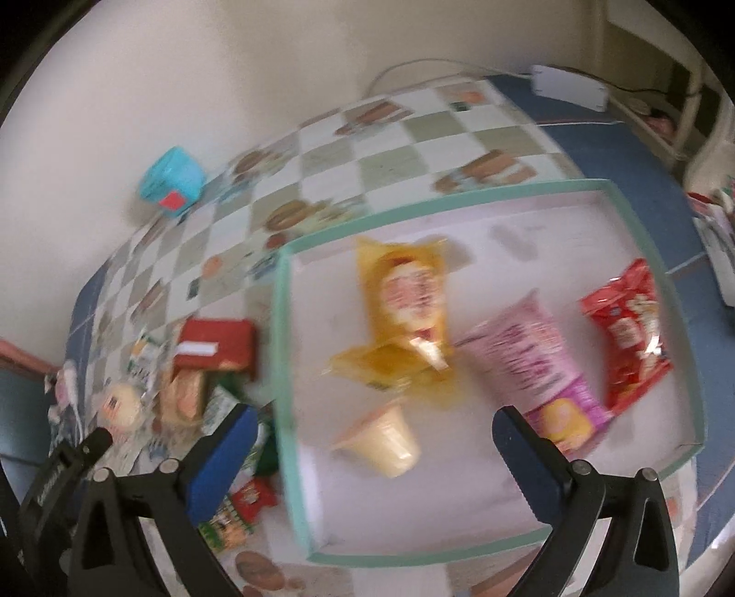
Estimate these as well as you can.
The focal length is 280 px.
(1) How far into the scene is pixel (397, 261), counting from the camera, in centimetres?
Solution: Depth: 16.1 centimetres.
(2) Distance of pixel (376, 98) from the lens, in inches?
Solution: Its depth is about 12.2 inches.
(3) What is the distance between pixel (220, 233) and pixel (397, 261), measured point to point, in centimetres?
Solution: About 25.0 centimetres apart.
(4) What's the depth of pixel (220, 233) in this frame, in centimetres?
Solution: That's 29.5 centimetres.
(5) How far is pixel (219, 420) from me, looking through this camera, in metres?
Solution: That's 0.182 metres.
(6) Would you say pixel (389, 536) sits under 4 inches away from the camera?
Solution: no
